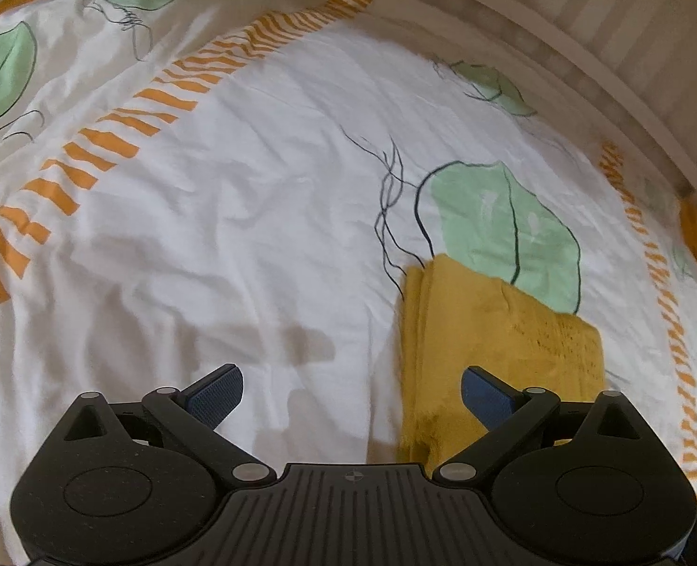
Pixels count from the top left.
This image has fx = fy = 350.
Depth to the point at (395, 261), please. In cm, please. ~27.3 centimeters
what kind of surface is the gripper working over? a white patterned fabric sheet
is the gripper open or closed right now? open
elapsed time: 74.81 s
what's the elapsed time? 74.81 s
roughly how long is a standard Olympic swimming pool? An Olympic swimming pool is 50 metres long.
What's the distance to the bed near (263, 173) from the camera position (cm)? ~27.2 centimeters
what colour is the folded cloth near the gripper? It's mustard yellow.
